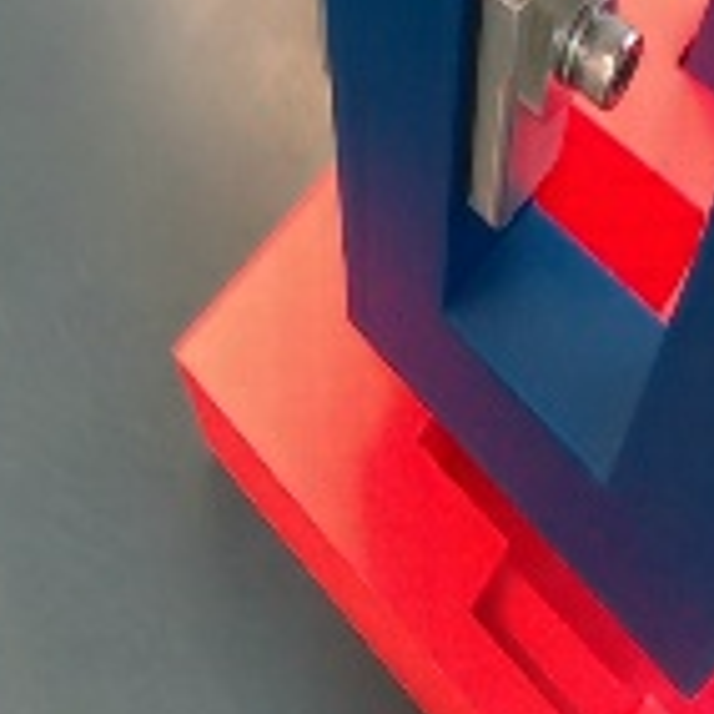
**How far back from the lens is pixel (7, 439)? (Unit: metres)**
0.271 m

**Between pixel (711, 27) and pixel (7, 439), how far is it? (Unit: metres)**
0.251 m

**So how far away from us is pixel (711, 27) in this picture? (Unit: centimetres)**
23.5 cm

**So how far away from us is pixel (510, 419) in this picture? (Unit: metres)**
0.166 m

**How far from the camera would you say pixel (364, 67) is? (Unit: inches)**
5.5 in

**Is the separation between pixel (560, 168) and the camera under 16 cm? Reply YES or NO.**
NO

